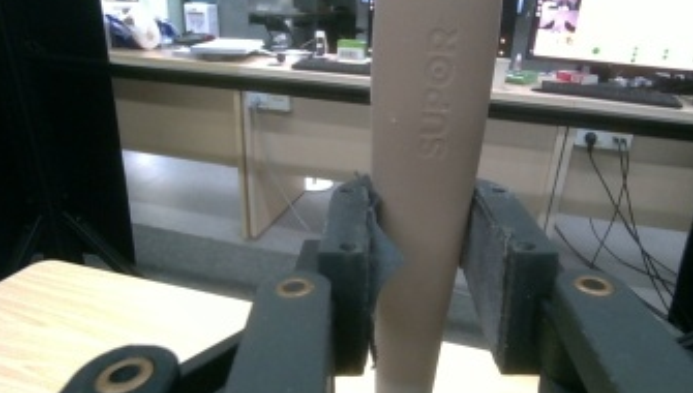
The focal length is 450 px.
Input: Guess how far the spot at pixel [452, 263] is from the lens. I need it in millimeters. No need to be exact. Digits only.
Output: 108
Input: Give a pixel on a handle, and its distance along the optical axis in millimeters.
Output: [427, 172], 92mm
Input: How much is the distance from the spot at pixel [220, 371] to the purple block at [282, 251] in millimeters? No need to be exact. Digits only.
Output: no purple block in view
